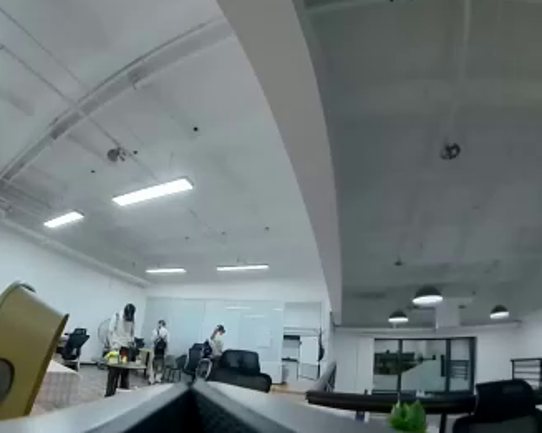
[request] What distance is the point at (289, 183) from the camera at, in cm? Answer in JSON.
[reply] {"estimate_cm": 390.6}
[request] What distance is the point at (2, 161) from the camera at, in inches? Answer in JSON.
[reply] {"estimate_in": 98.5}
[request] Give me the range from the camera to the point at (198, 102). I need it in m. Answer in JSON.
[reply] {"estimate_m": 2.614}
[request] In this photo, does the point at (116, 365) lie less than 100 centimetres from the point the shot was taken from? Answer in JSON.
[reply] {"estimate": false}
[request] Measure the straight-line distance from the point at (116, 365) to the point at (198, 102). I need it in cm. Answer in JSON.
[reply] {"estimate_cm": 340.3}
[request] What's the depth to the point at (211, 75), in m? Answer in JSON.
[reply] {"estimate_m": 2.359}
